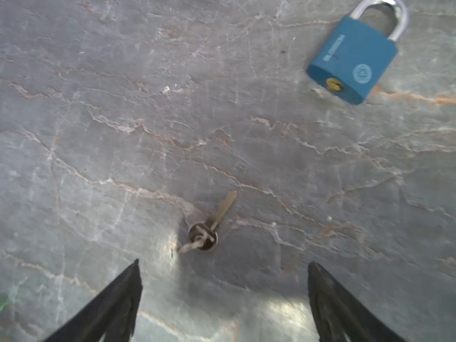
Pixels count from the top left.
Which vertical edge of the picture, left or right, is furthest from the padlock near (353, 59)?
Left
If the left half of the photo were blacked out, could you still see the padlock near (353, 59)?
Yes
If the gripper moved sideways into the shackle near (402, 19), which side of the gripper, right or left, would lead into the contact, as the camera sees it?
Right
